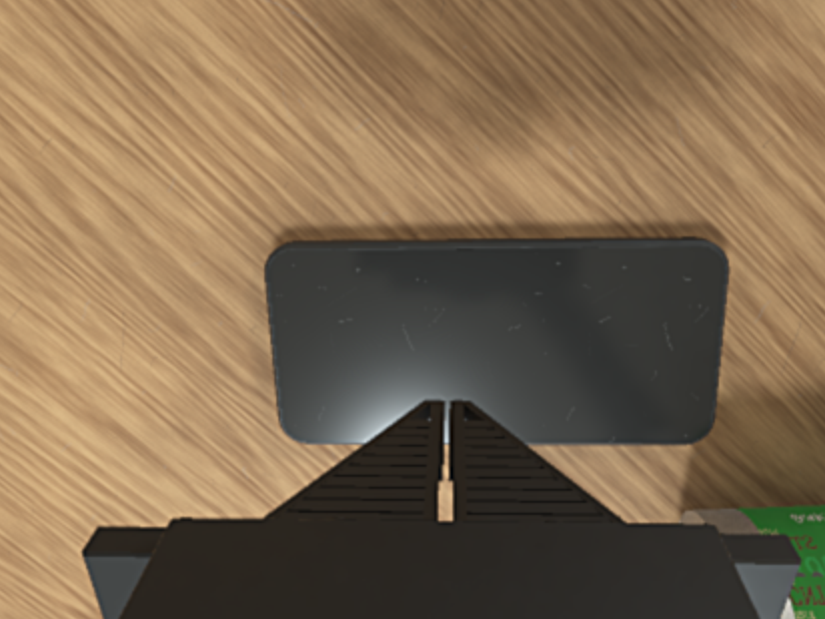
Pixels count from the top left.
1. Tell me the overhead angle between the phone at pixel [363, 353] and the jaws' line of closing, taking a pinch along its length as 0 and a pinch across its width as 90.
2°.
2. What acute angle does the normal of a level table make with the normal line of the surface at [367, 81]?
0°.
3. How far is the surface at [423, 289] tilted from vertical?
90°.
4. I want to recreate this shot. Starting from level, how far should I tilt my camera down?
70°.
